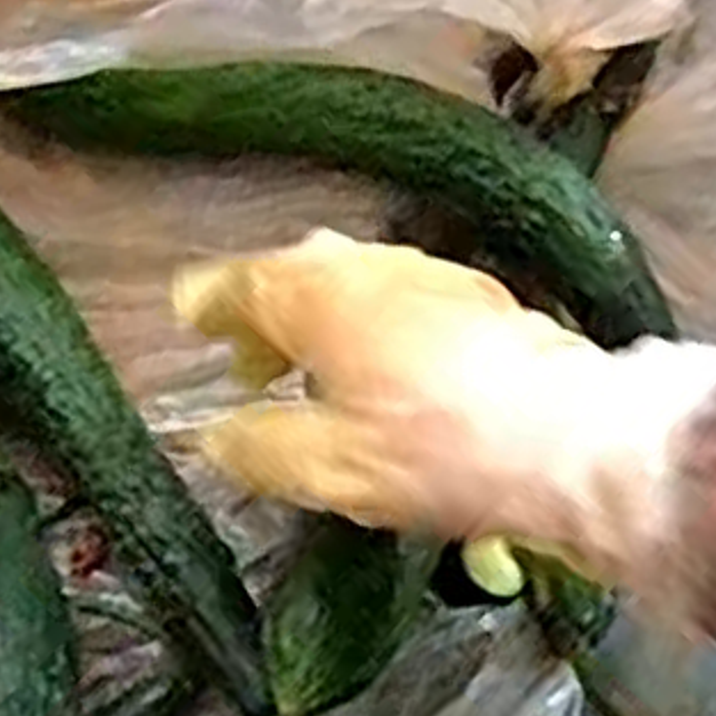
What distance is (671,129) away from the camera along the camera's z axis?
1.648ft

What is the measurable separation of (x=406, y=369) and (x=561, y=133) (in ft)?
0.738

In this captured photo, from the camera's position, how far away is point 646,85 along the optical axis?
0.528 m

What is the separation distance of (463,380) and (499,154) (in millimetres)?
160

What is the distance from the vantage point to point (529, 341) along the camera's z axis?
347 mm

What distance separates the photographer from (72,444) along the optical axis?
43.6 cm

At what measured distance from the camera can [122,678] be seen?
0.430 m

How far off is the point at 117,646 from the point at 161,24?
19.1 centimetres

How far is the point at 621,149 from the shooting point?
20.42 inches

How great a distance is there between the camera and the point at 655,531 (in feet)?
0.995

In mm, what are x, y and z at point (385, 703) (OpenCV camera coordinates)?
(8, 103, 428)

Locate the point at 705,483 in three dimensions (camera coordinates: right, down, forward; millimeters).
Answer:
(73, 26, 294)

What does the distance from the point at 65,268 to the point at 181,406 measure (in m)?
0.066

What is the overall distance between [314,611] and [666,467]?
0.125m

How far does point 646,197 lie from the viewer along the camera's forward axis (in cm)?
50.1

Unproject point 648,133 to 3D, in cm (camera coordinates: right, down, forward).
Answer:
(10.8, -8.3, 51.1)

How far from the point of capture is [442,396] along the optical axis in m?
0.324
